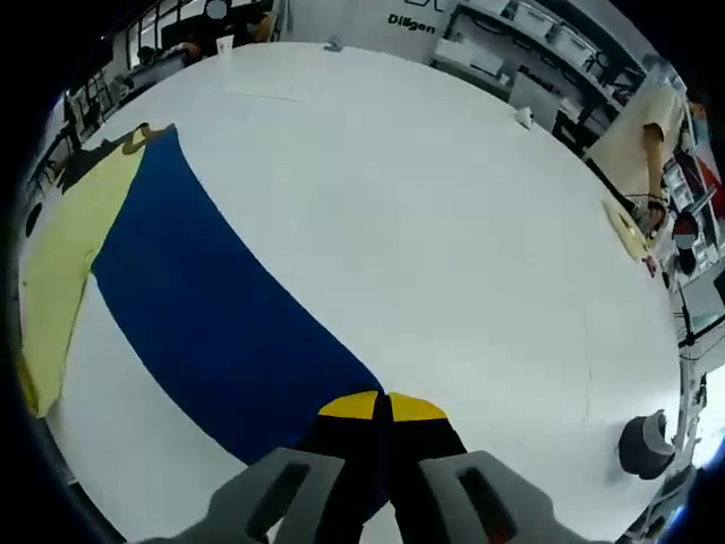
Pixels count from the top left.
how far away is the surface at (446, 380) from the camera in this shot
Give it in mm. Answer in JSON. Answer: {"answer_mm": 170}
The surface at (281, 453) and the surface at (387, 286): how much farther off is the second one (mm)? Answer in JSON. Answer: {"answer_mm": 144}
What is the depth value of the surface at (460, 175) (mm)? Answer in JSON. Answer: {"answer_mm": 317}
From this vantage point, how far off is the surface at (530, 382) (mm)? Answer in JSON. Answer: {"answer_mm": 181}
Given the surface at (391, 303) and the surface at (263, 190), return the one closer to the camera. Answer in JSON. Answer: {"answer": "surface at (391, 303)"}
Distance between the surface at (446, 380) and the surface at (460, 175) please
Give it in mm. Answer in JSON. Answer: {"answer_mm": 289}
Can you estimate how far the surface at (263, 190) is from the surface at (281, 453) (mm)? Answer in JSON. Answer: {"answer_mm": 245}
